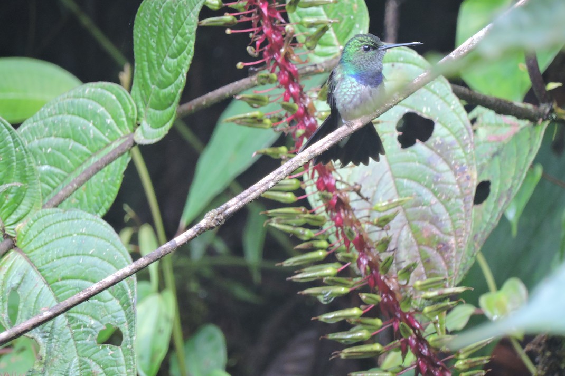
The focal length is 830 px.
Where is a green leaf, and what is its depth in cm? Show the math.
Location: (422, 175)
Opposite edges: (411, 50), (431, 276)
Span in pixels = √((431 - 411)² + (276 - 50)²) = 227 px
Actual span ≈ 11.8 cm
Depth = focal length × actual span / span in pixels = 830 × 11.8 / 227 = 43.1 cm
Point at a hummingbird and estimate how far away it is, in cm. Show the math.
Location: (355, 100)
Opposite edges: (341, 165), (370, 34)
Span in pixels = √((370 - 341)² + (165 - 34)²) = 134 px
Actual span ≈ 7.5 cm
Depth = focal length × actual span / span in pixels = 830 × 7.5 / 134 = 46.5 cm
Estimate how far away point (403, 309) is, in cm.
38.7
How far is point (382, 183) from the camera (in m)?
0.441
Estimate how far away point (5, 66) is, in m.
0.576
